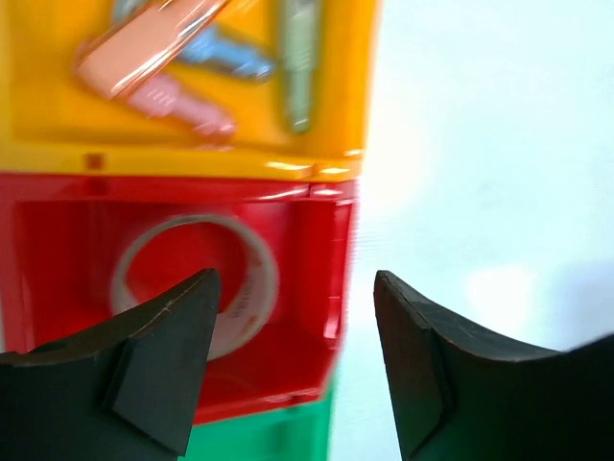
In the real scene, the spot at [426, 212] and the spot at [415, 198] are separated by 1.7 cm, point to point.
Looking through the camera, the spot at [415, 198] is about 29.6 cm away.
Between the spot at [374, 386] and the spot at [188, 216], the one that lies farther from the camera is the spot at [374, 386].
